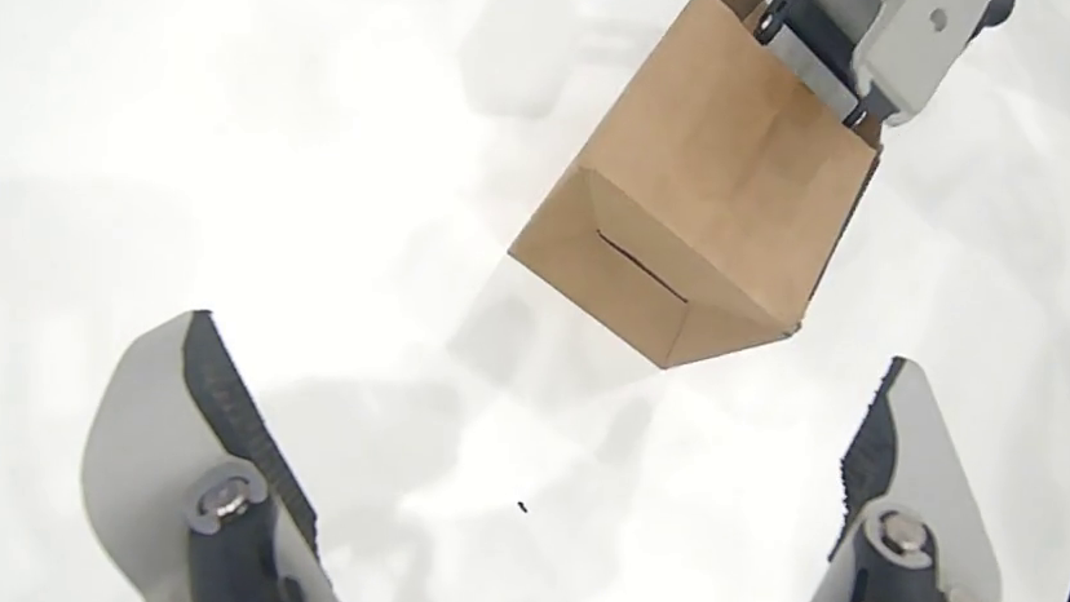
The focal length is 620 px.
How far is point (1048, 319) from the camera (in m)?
0.355
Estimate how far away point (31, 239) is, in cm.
18.2
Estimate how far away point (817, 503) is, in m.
0.270
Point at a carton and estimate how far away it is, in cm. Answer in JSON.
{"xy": [686, 208], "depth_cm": 17.7}
